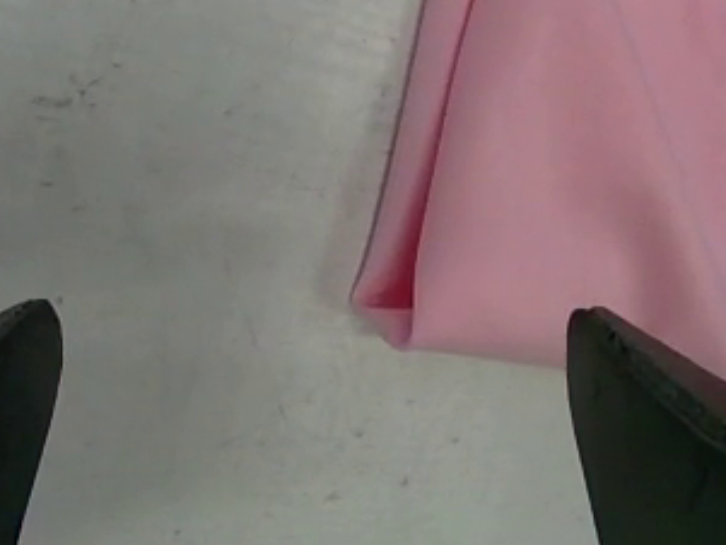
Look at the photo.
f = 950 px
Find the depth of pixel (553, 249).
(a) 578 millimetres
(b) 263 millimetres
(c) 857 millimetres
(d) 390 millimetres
b
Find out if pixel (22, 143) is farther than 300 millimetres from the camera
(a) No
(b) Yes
a
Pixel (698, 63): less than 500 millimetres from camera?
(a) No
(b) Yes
b
